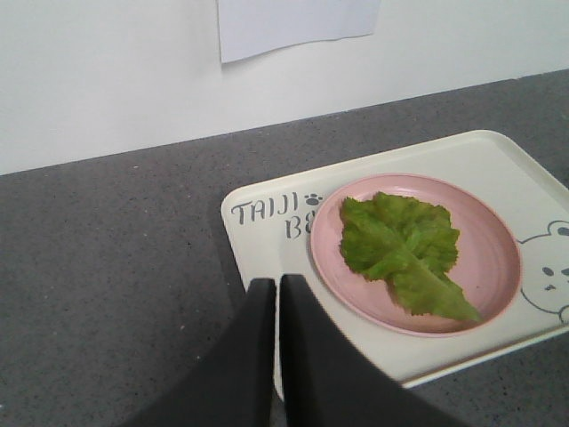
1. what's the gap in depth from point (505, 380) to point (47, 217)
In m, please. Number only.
0.152
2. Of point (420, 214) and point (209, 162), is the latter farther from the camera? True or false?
true
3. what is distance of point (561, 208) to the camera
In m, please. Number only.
0.490
